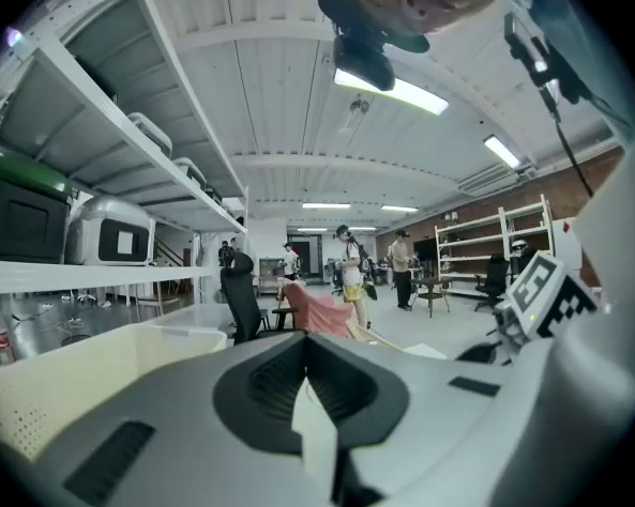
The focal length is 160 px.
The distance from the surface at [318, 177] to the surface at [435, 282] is 3.1 m.
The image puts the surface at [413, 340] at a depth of 1.8 m.
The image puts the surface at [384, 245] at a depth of 5.3 m.
